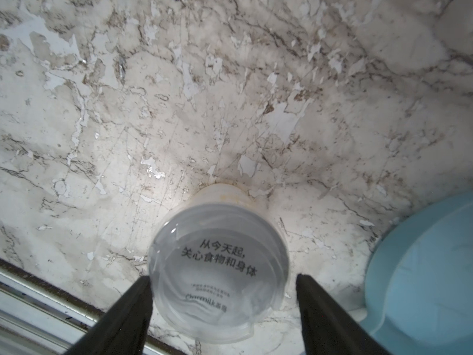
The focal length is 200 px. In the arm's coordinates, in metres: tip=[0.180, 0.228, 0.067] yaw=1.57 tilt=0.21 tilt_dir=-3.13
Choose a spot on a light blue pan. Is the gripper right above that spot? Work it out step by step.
Light blue pan: at (438, 276)
Where the gripper would land: (221, 223)
Error right in the image ≈ 0.177 m
Error up in the image ≈ -0.040 m
Image right, in the arm's axes = (cos(yaw), sin(yaw)) = (cos(1.57), sin(1.57)) = (0.001, 1.000)
Image up, in the arm's axes = (-sin(yaw), cos(yaw)) = (-1.000, 0.001)
Move = error right × image right + error up × image up = 0.177 × (0.001, 1.000) + (-0.040) × (-1.000, 0.001) = (0.040, 0.177) m
Goal = tip + move = (0.180, 0.228) + (0.040, 0.177) = (0.220, 0.405) m
Length of the move = √(0.040² + 0.177²) = 0.181 m
Lined up (within 0.02 m)? 0.181 ≥ 0.02, so no
